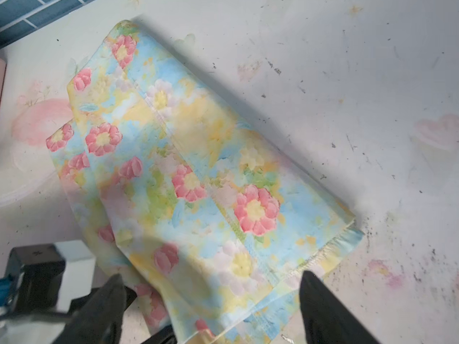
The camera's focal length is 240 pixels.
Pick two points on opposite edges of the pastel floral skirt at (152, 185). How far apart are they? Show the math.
Real span ≈ 36.5 cm
Edge pixels: (73, 116), (295, 311)
Apparent span = √((295 - 73)² + (311 - 116)²) = 295 px
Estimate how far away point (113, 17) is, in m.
0.40
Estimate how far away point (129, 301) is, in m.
0.26
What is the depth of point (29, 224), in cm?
36.9
